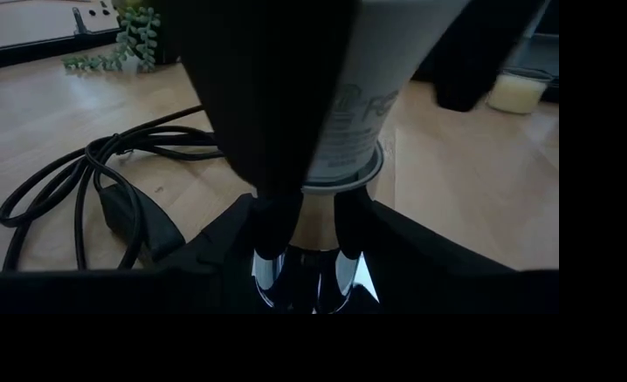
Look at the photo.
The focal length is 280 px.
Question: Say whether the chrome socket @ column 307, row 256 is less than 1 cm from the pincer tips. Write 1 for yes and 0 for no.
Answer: 0

